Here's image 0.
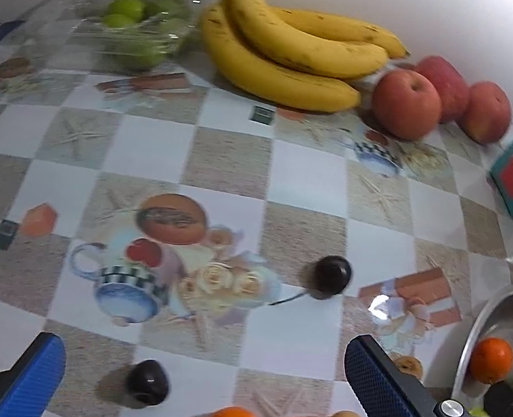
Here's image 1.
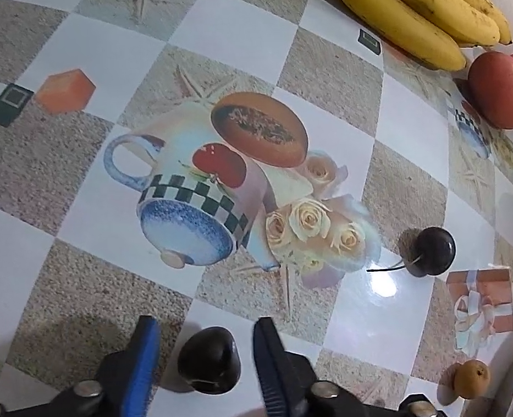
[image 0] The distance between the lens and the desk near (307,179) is 0.276 m.
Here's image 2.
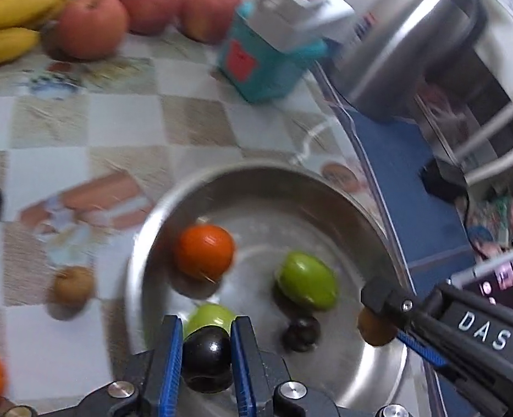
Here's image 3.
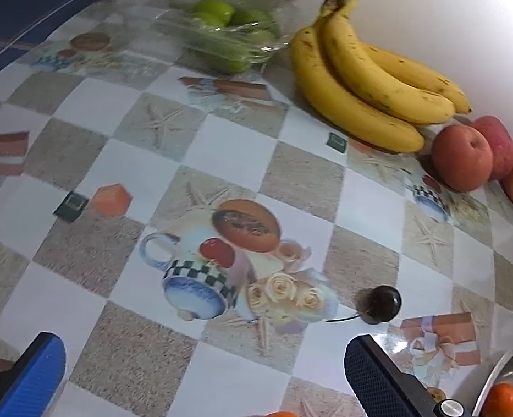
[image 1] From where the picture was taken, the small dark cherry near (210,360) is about 0.114 m away.
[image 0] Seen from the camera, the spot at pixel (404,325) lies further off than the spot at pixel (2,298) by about 0.046 m.
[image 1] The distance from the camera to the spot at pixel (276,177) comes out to 0.169 m.
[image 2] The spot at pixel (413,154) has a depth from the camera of 0.468 m.
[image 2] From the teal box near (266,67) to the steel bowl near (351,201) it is 0.150 m.
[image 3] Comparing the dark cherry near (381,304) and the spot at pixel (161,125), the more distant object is the spot at pixel (161,125).
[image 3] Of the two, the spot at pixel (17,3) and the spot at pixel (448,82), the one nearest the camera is the spot at pixel (448,82).
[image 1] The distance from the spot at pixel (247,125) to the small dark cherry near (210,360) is 0.115 m.
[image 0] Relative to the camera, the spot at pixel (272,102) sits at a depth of 0.321 m.
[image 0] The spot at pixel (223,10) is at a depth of 0.291 m.
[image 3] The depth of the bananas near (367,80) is 0.298 m.
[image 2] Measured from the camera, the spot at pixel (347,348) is 0.263 m away.
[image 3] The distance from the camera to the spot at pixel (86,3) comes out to 0.391 m.
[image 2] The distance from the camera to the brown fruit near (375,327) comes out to 0.164 m.
